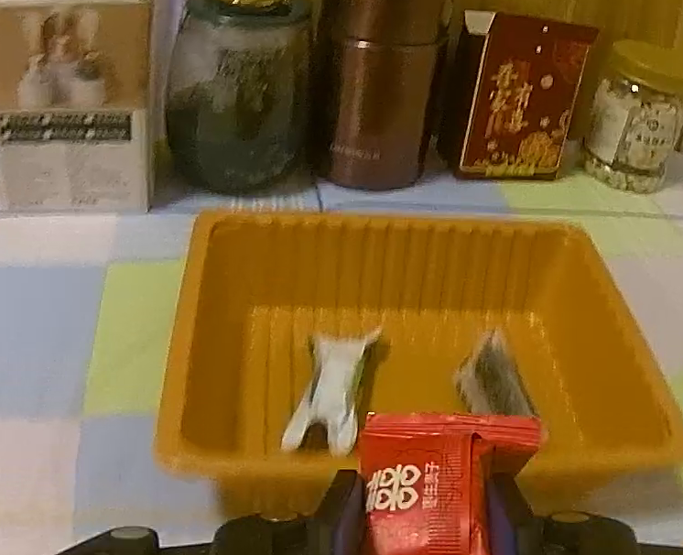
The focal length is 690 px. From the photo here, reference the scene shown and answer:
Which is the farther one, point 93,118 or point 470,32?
point 470,32

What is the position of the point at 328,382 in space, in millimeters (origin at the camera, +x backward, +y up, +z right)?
(-393, -60, -8)

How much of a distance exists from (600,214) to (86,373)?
477mm

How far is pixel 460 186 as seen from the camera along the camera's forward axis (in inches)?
24.98

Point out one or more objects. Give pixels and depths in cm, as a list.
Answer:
- white box (76, 90): 47.7 cm
- brown flask (383, 71): 55.2 cm
- white wrapped snack (332, 387): 38.9 cm
- orange plastic tray (264, 255): 45.9 cm
- red box (520, 99): 59.2 cm
- bright red snack packet (433, 529): 13.1 cm

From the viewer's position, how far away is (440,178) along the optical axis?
0.643 m

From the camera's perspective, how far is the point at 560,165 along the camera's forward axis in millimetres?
691

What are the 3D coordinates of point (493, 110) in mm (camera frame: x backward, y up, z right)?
(-595, 152, 134)

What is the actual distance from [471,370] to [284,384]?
0.117 meters

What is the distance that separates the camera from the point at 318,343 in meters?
0.424

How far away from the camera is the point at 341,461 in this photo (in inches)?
11.79

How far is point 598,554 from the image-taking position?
0.279 ft

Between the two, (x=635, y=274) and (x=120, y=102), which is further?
(x=635, y=274)

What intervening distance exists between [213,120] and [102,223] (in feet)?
0.403

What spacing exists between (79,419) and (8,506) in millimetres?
71

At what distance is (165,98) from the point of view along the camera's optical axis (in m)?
0.555

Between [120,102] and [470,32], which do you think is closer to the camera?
[120,102]

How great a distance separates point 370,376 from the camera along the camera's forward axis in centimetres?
43.1
